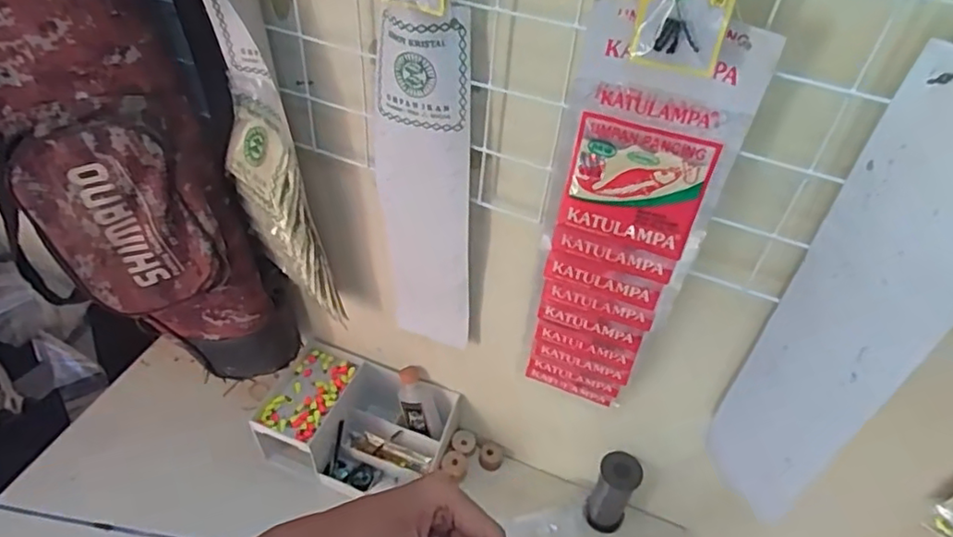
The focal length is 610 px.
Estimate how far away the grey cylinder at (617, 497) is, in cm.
76.0
